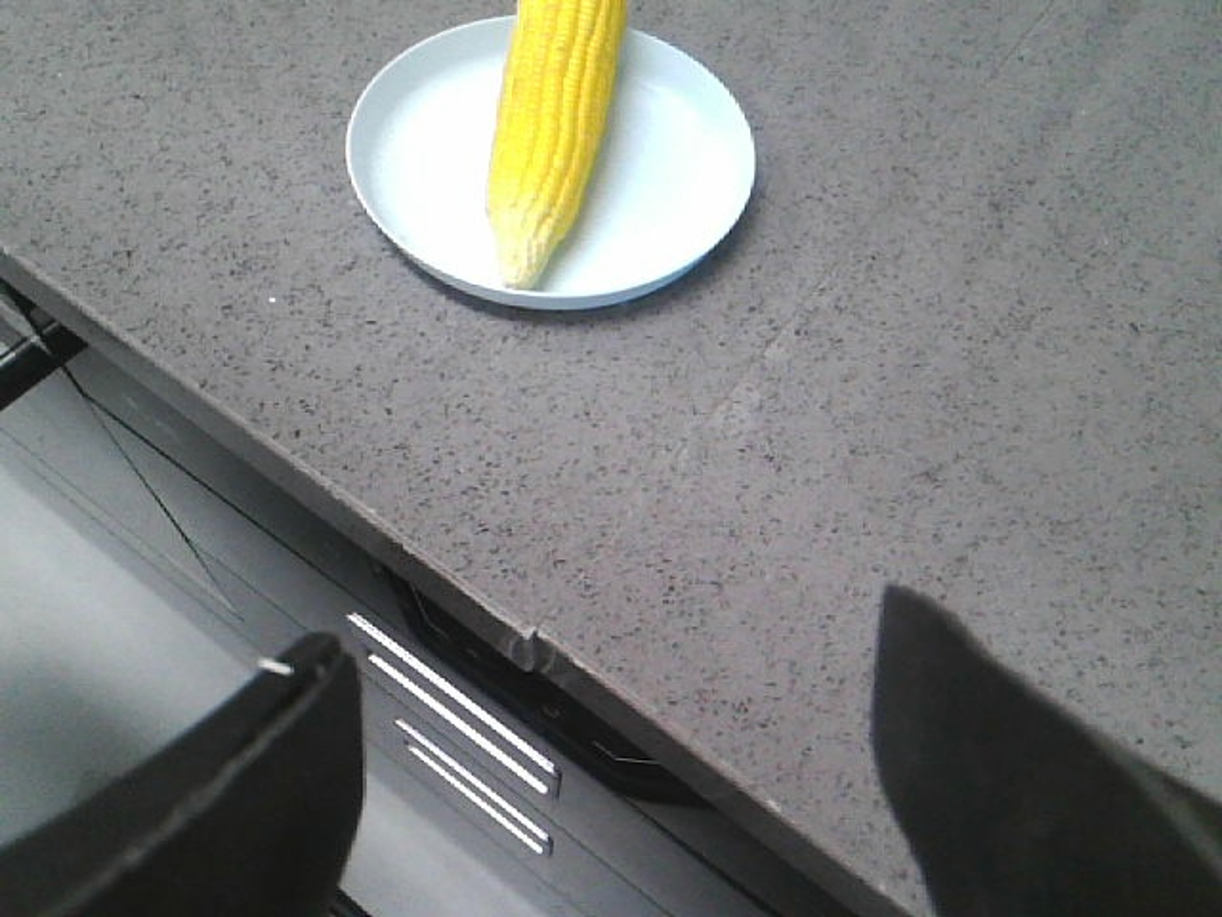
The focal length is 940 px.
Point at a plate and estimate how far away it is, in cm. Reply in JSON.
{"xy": [669, 190], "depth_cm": 44.0}
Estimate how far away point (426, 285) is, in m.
0.405
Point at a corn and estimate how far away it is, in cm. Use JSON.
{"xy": [562, 62], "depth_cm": 40.6}
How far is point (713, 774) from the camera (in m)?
0.308
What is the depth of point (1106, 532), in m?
0.363
